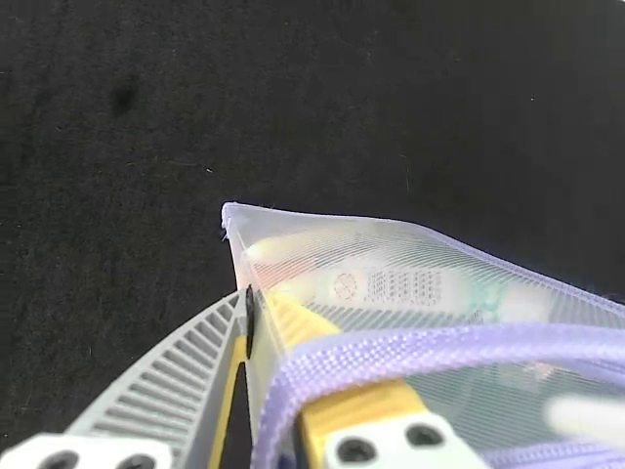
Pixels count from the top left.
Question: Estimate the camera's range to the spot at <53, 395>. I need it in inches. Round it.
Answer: 10 in.

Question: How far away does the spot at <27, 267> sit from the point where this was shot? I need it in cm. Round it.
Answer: 25 cm.

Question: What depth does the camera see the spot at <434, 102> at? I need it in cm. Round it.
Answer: 30 cm.

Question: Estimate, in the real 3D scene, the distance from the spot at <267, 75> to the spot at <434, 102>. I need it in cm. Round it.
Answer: 11 cm.

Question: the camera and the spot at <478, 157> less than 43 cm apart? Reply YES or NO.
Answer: YES.

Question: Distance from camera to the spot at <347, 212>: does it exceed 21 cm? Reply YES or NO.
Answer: YES.

